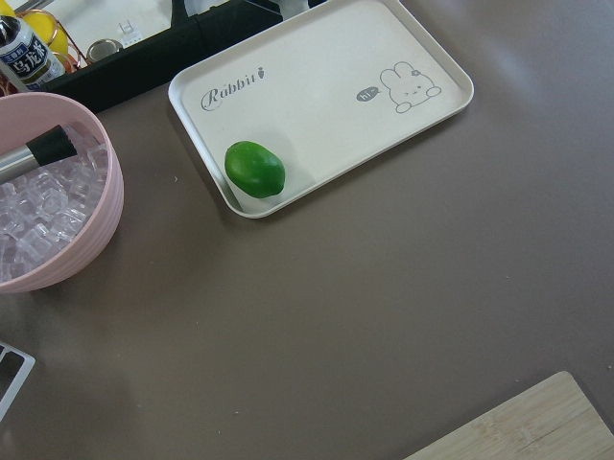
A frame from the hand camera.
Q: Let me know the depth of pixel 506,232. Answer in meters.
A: It's about 0.441 meters away.
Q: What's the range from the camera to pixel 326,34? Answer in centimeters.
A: Close to 55.0 centimeters.
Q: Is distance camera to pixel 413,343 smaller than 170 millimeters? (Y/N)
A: N
